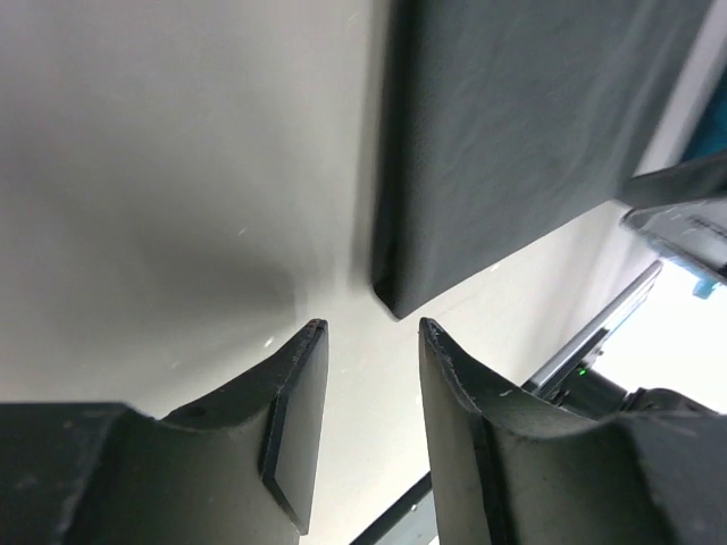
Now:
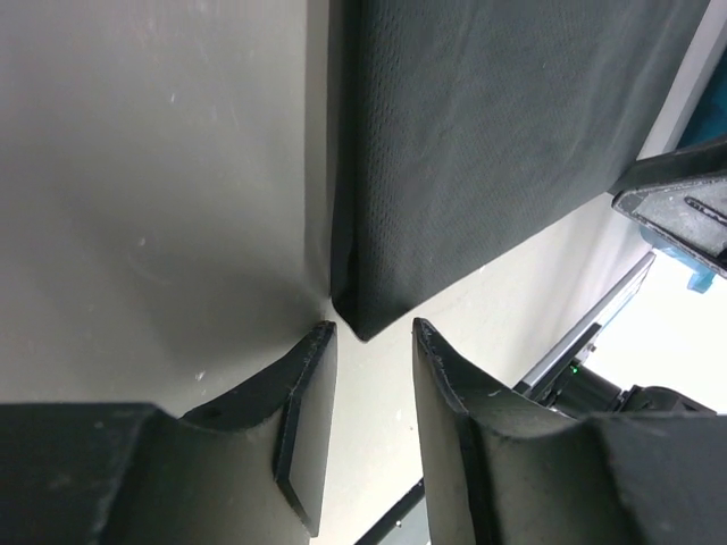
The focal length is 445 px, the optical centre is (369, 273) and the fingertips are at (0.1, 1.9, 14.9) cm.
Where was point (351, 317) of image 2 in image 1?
[387, 299]
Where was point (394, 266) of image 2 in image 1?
[425, 257]
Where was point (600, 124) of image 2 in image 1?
[599, 142]
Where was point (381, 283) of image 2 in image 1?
[414, 271]
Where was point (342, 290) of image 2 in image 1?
[381, 277]
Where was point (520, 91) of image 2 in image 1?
[528, 117]
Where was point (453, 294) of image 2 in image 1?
[469, 289]
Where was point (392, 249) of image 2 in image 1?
[424, 243]
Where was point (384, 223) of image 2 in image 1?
[419, 221]
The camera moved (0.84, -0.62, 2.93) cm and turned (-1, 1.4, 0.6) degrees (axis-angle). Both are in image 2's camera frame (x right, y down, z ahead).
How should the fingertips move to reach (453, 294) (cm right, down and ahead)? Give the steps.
Same point in image 1: (469, 289)
Lens distortion: small
Corrected for the turn = (469, 289) rotated by (1, -1.4, -0.6) degrees = (458, 280)
Parallax in y = 280 - 294 = -14 px
Pixels from centre = 280 - 273 = 7 px
Depth = (focal length * move down - pixels from centre * move ahead) / parallax = (445 * (-0.62) - 7 * 2.93) / (-14) = (-275.9 - 20.51) / (-14) = -296.41 / (-14) = 21.2 cm
Right of the camera = (x - centre x) * depth / focal length = (453 - 369) * 21.2 / 445 = 4.0 cm
Down from the camera = (y - centre y) * depth / focal length = (294 - 273) * 21.2 / 445 = 1.0 cm
From the fingertips = (right, down, depth) - fingertips = (4.0, 1.0, 21.2) - (0.1, 1.9, 14.9) = (3.9, -0.9, 6.3) cm
Between the fingers? no
